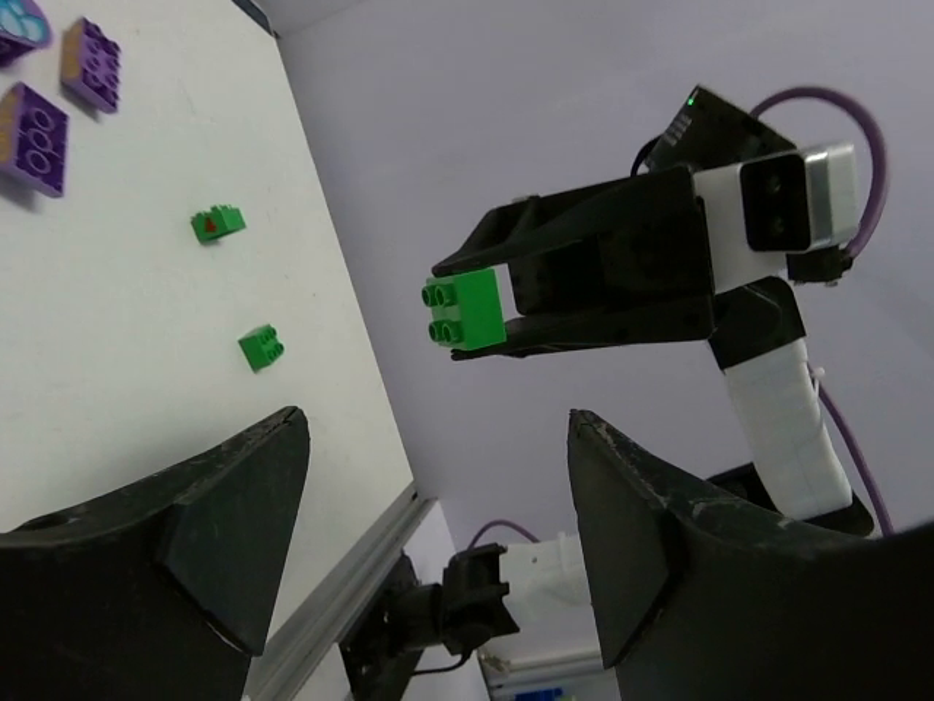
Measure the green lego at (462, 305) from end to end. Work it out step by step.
Physical span ≈ 3.1 cm
Endpoints: (457, 275), (470, 349)
Apparent span = √((470 - 457)² + (349 - 275)²) = 75 px
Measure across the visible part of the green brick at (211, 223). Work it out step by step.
Physical span ≈ 4.2 cm
Endpoints: (194, 230), (240, 213)
Apparent span = √((240 - 194)² + (230 - 213)²) = 49 px
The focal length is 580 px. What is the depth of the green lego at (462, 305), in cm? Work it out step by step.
Distance = focal length · physical span / apparent span = 580 · 3.1 / 75 = 24.0 cm
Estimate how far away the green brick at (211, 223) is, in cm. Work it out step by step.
Distance = focal length · physical span / apparent span = 580 · 4.2 / 49 = 49.7 cm
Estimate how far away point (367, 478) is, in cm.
69.1
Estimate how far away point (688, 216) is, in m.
0.261
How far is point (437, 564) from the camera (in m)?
0.810
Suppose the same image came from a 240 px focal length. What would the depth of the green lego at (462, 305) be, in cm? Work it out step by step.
Distance = focal length · physical span / apparent span = 240 · 3.1 / 75 = 9.9 cm
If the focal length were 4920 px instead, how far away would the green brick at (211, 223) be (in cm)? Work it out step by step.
Distance = focal length · physical span / apparent span = 4920 · 4.2 / 49 = 421.7 cm
